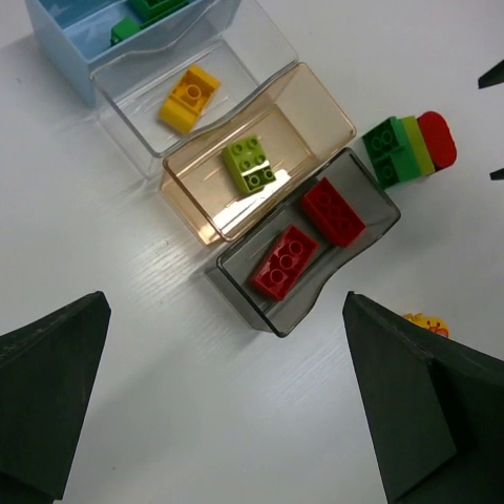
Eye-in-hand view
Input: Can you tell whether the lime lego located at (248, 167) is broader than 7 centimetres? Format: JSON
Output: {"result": false}
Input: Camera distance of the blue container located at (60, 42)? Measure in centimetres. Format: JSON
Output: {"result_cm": 29.9}
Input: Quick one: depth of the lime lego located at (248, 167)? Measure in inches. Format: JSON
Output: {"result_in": 14.6}
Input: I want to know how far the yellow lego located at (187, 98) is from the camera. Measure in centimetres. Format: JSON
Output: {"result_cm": 36.2}
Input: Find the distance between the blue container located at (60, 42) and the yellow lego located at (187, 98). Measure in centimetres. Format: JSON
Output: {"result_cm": 10.7}
